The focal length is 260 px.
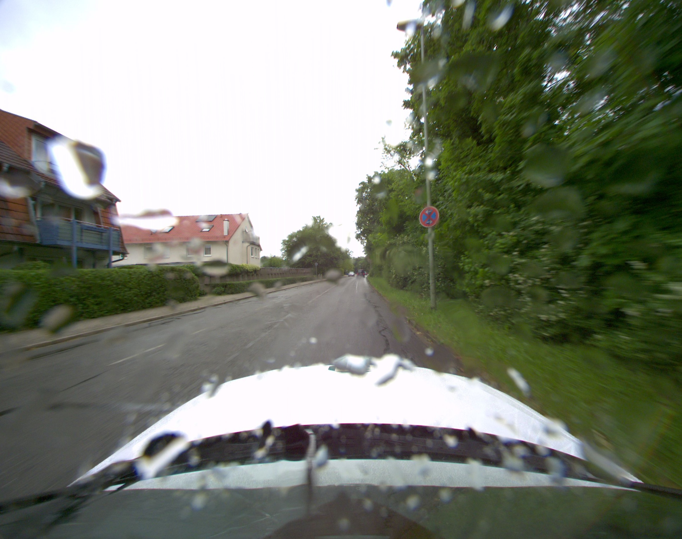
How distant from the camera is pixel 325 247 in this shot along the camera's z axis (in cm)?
5313

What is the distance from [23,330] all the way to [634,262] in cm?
1370

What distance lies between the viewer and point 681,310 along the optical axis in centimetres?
220

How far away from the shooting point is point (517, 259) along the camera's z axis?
166 inches

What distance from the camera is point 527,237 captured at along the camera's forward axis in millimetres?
4699

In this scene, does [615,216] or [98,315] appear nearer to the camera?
[615,216]

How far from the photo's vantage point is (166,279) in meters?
12.7

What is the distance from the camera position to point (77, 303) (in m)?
9.06

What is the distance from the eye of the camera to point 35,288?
7.83 meters

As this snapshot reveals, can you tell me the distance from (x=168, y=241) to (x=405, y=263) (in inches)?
1203

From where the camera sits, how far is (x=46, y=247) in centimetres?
1208

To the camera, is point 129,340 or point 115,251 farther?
point 115,251

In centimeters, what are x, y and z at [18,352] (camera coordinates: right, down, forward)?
(-720, 183, 561)

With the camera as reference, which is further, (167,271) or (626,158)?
(167,271)

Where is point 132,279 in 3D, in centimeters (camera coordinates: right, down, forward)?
(-926, 47, 1107)

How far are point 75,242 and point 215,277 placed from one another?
7833 millimetres

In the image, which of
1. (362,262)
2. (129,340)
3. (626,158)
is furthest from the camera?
(362,262)

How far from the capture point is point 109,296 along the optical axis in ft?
33.0

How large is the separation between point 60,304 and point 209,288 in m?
10.2

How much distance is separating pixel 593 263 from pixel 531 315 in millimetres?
1212

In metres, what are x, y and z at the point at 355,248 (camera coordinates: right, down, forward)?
(1.79, -3.34, 44.93)

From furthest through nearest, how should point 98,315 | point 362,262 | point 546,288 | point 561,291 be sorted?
point 362,262
point 98,315
point 546,288
point 561,291

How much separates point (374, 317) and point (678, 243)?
6531 millimetres
